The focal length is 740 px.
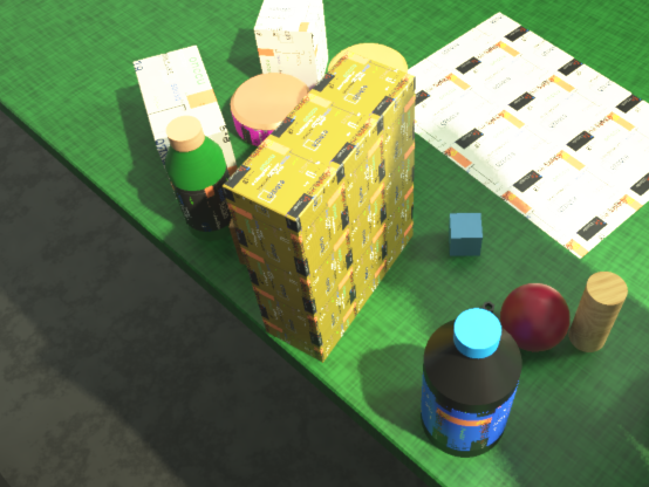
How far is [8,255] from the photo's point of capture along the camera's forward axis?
70.84 inches

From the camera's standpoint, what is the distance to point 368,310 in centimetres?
65.7

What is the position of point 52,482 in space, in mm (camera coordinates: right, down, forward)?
(-524, 462, 1461)

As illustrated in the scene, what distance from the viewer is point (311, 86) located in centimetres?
81.9

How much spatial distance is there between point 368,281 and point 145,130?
1.068 ft

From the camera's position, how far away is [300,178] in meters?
0.49

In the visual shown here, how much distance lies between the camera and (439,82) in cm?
82.1

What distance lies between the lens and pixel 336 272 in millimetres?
569

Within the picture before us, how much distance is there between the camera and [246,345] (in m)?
1.60

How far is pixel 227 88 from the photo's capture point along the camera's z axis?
84.3 centimetres

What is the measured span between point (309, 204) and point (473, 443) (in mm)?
222

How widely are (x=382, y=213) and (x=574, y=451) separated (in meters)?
0.24

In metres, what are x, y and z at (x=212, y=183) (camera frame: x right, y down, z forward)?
(-0.098, -0.053, 0.658)

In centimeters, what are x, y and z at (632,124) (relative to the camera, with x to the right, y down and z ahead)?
(32.2, -12.5, 76.1)

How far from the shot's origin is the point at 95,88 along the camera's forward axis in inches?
33.87

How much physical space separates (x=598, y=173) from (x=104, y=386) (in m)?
1.18

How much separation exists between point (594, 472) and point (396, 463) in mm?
902
